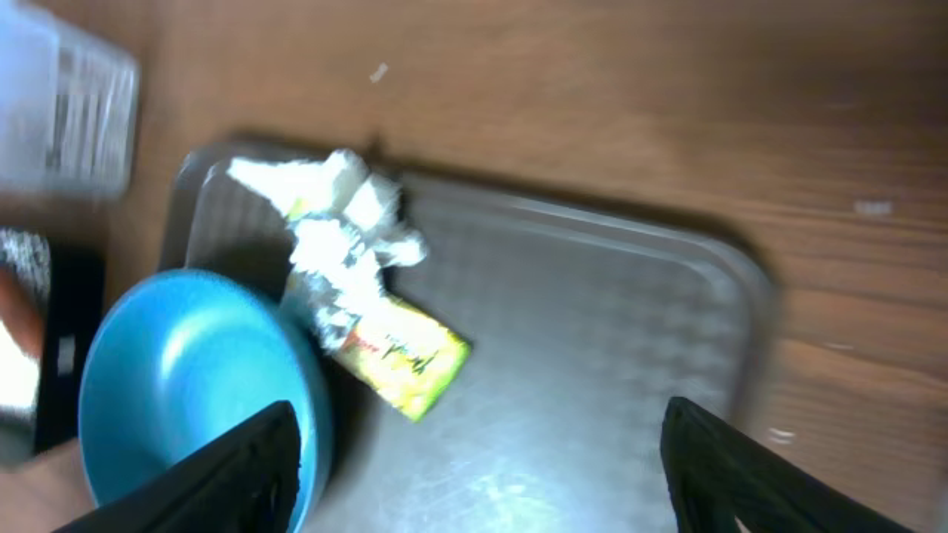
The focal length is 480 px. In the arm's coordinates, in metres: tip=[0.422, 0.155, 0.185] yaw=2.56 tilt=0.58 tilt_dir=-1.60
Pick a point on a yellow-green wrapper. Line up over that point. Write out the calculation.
Yellow-green wrapper: at (403, 353)
Going straight down, the gripper lands at: (580, 345)
Offset right in the image ≈ -0.108 m
Offset up in the image ≈ -0.008 m
Image right, in the arm's axes = (cos(yaw), sin(yaw)) = (cos(2.56), sin(2.56)) = (-0.836, 0.549)
Image up, in the arm's axes = (-sin(yaw), cos(yaw)) = (-0.549, -0.836)
Move = offset right * image right + offset up * image up = -0.108 * (-0.836, 0.549) + (-0.008) * (-0.549, -0.836) = (0.095, -0.053) m
Target = tip + move = (0.422, 0.155) + (0.095, -0.053) = (0.517, 0.102) m
Length of the move = sqrt(0.095^2 + (-0.053)^2) = 0.109 m
Lined up to begin with (within 0.02 m)? 0.109 >= 0.02, so no
